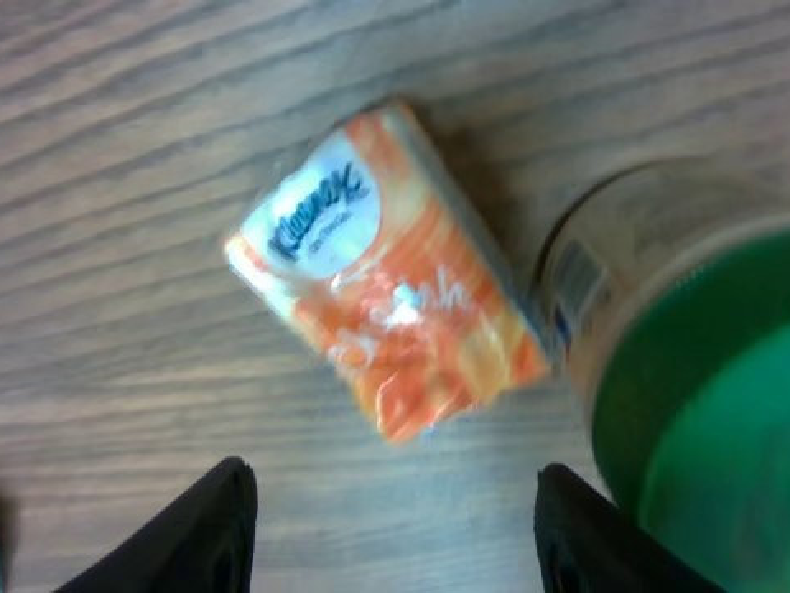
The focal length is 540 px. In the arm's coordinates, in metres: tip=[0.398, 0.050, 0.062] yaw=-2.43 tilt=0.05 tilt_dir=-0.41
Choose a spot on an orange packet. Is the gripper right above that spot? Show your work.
Orange packet: pixel (364, 249)
Going straight down, the gripper lands at: (412, 368)
Gap right in the picture ≈ -0.012 m
Gap up in the picture ≈ 0.032 m
Picture right, in the arm's axes = (cos(yaw), sin(yaw)) = (cos(-2.43), sin(-2.43)) = (-0.757, -0.653)
Picture up, in the arm's axes = (-sin(yaw), cos(yaw)) = (0.653, -0.757)
Move = gap right × picture right + gap up × picture up = -0.012 × (-0.757, -0.653) + 0.032 × (0.653, -0.757) = (0.030, -0.016) m
New position = tip + move = (0.398, 0.050) + (0.030, -0.016) = (0.428, 0.034) m
Distance to move = √(0.030² + (-0.016)²) = 0.034 m
Lined up (within 0.02 m)? 0.034 ≥ 0.02, so no
